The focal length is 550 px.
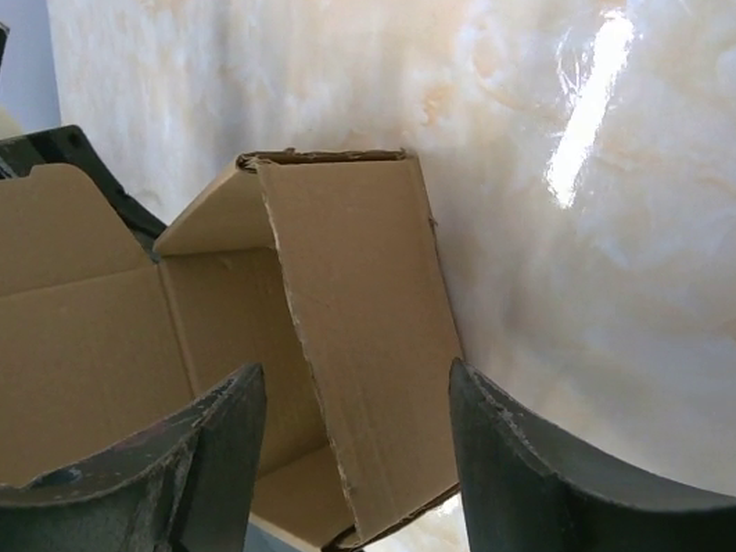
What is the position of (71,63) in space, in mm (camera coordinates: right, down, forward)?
(-294, -211, 545)

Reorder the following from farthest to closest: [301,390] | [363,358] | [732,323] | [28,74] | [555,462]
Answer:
[28,74] → [301,390] → [363,358] → [732,323] → [555,462]

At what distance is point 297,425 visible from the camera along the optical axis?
0.780 feet

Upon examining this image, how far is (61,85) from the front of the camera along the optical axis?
0.600 metres

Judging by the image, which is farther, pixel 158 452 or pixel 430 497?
pixel 430 497

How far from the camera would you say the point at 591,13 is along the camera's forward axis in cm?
12.8

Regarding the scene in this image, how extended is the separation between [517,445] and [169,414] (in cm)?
16.7

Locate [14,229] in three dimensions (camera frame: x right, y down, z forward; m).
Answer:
(-0.133, -0.017, 0.204)

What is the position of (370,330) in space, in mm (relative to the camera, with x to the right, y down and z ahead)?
(1, 16, 156)

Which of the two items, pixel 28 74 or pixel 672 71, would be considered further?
pixel 28 74

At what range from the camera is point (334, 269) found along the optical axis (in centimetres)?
15.3

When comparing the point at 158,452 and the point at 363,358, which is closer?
the point at 158,452

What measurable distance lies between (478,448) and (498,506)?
0.054 ft

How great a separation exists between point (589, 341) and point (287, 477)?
0.128m

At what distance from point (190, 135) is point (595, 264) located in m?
0.271

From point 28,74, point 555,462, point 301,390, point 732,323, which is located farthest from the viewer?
point 28,74

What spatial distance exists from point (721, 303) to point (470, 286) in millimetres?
73

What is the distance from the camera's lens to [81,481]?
2.76 inches

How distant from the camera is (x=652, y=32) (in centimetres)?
11.8

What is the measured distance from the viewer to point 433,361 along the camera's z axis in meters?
0.168

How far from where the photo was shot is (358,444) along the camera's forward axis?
0.145m

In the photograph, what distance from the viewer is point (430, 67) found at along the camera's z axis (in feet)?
0.559

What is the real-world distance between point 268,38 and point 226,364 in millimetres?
144
